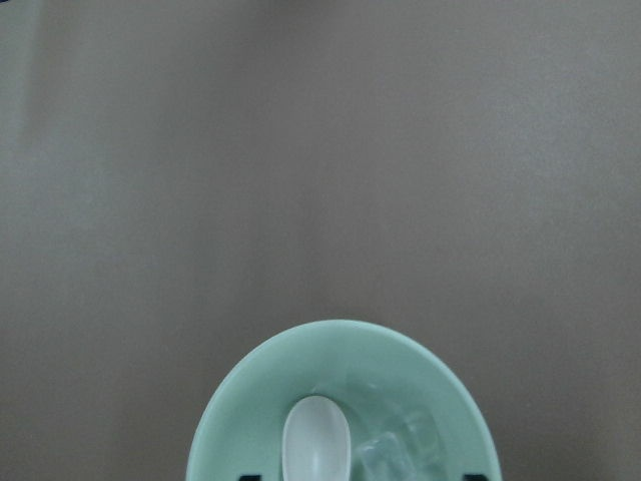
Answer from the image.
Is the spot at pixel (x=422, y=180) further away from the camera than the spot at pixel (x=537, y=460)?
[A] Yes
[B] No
A
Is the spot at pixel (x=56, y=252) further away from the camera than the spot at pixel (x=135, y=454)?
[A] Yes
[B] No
A
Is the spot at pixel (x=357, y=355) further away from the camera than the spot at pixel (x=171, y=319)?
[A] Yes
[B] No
B
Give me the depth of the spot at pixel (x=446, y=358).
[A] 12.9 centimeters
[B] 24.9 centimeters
B
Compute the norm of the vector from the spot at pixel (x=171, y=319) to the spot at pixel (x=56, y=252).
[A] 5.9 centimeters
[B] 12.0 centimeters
B
